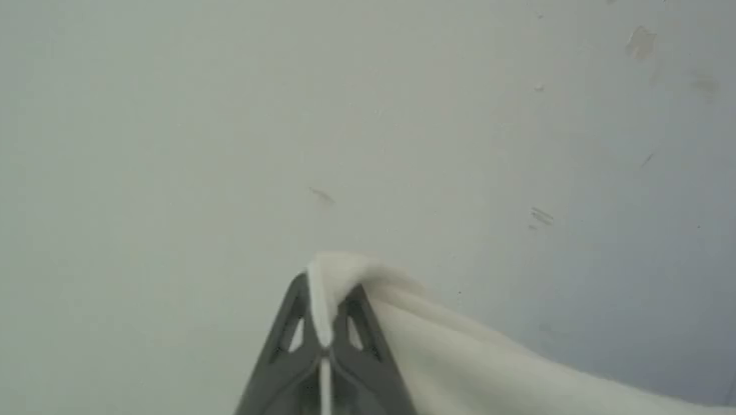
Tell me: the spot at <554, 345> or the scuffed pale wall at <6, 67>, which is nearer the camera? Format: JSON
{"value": "scuffed pale wall at <6, 67>"}
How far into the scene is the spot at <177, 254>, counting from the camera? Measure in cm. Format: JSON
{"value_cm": 25.2}
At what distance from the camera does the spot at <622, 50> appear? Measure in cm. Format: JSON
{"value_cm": 27.2}
